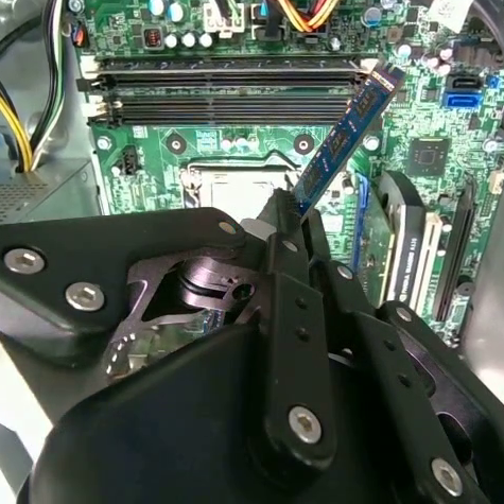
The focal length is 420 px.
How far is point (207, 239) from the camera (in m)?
0.108
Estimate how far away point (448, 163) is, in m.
0.245
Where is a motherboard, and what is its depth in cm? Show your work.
Position in the image: (431, 154)
Endpoints: (73, 27), (503, 182)
Apparent span = √((503 - 73)² + (182 - 27)²) = 457 px
Actual span ≈ 25.1 cm
Distance from the camera = focal length × actual span / apparent span = 420 × 25.1 / 457 = 23.1 cm
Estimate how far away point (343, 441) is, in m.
0.074
